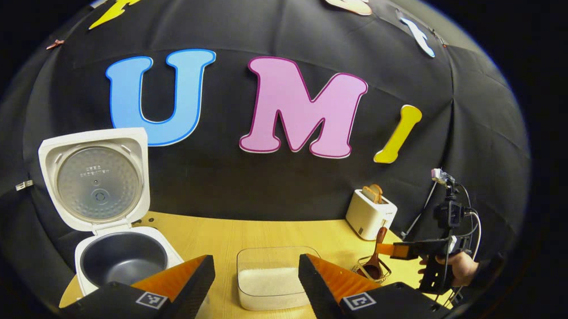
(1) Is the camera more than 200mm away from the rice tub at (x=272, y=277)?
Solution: Yes
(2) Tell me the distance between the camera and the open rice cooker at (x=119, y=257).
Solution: Depth: 229mm.
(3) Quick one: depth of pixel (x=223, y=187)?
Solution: It's 556mm away.
